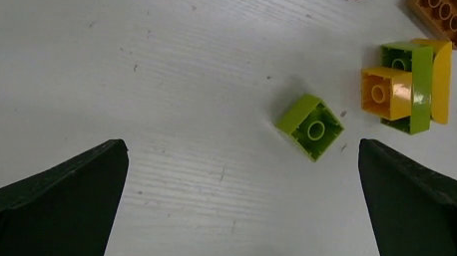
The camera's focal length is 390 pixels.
(1) How far am I from the lime green brick at (408, 57), measured at the fingertips, in centimeters? No need to be exact.
Solution: about 18 cm
